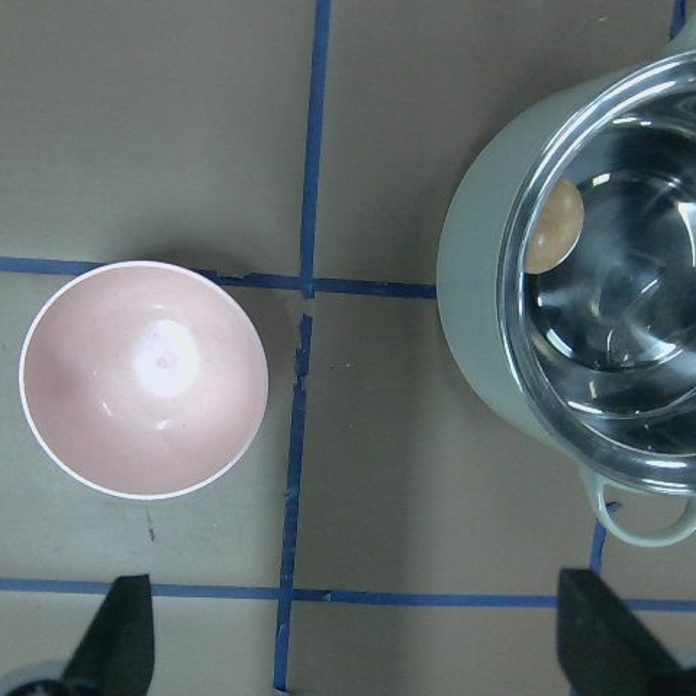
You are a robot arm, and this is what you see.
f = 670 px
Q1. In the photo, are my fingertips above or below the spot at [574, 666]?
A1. Above.

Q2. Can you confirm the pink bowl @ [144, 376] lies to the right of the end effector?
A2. Nope.

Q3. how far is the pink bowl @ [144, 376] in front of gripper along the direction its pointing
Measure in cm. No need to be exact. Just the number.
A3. 31

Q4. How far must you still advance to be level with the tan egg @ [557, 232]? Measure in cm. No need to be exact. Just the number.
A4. 26

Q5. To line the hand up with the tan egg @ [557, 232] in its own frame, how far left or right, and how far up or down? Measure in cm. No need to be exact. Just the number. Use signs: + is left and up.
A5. [-14, 10]

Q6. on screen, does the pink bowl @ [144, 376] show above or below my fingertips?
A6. Above.

